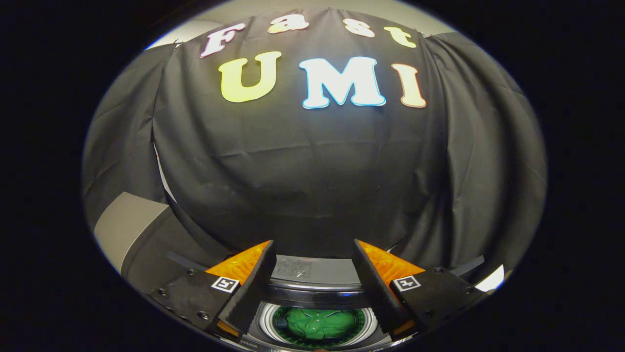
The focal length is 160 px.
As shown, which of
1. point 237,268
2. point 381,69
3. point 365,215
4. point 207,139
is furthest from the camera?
point 365,215

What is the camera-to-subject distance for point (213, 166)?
0.706 metres

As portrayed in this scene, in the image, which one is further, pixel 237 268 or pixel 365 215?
pixel 365 215

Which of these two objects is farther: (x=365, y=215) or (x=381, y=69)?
(x=365, y=215)

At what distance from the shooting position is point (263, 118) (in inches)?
24.91

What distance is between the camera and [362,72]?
525 millimetres

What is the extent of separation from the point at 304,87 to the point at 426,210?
1045mm

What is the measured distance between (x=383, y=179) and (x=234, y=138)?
2.476 feet

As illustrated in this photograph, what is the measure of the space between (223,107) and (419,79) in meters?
1.014

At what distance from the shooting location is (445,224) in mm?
647

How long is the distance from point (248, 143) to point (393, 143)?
0.677 m

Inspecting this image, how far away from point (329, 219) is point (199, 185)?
767mm

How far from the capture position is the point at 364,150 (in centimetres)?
68.2

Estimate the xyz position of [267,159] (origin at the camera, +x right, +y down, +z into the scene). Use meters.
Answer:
(-0.227, -0.124, 0.699)

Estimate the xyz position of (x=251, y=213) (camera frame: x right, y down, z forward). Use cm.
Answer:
(-36.4, 19.4, 81.9)

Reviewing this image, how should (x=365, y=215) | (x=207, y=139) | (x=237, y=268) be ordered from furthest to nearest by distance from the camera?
(x=365, y=215), (x=207, y=139), (x=237, y=268)

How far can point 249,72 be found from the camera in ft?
1.731

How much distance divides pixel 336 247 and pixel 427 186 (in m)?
0.705

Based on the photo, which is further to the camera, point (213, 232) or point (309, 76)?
point (213, 232)

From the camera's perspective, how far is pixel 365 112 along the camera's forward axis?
1.999 ft

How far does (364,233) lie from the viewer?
0.892m

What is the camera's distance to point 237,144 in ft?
2.193

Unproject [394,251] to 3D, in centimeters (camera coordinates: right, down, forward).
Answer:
(57.3, 58.2, 97.9)
